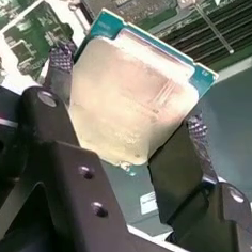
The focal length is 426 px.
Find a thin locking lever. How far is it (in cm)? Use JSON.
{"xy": [214, 28], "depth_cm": 31.0}
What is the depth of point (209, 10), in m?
0.30
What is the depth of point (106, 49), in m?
0.13
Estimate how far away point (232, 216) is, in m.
0.11
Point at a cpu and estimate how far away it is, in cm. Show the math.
Position in the image: (134, 92)
Edge pixels: (73, 65), (176, 125)
Apparent size = sqrt((176 - 73)^2 + (125 - 65)^2) = 119 px
Physical size: about 4.2 cm
Distance from the camera = focal length * physical size / apparent size = 426 * 4.2 / 119 = 15.0 cm
